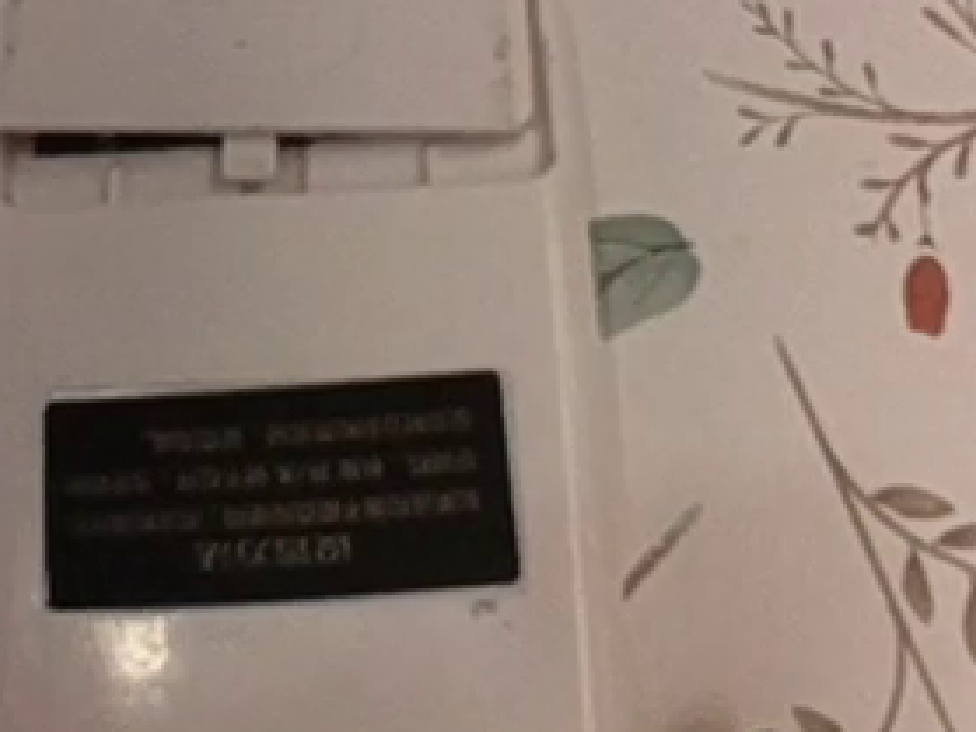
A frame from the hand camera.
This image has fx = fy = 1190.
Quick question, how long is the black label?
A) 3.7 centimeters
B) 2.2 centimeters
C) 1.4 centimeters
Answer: A
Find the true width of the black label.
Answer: 1.6 centimeters
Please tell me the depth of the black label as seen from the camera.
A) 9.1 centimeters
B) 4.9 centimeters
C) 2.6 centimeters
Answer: A
